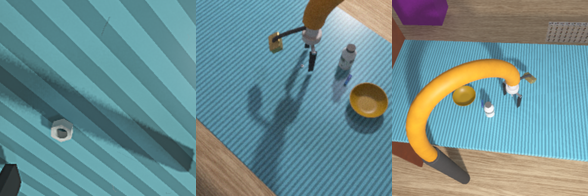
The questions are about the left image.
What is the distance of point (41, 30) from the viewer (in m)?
0.104

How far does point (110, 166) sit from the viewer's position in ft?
0.469

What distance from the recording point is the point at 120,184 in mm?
151

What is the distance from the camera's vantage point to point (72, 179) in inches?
5.99

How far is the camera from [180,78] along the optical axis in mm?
109
